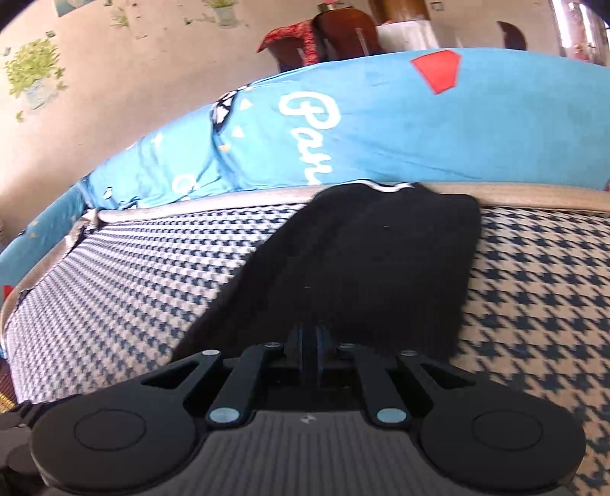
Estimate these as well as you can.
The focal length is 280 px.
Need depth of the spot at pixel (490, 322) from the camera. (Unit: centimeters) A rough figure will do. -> 16 centimeters
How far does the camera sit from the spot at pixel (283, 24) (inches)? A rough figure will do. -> 59 inches
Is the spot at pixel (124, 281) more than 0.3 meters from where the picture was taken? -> Yes
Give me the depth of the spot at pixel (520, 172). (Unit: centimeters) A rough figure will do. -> 24 centimeters
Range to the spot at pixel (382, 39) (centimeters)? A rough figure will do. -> 124 centimeters
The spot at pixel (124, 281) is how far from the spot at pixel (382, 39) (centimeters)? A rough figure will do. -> 176 centimeters
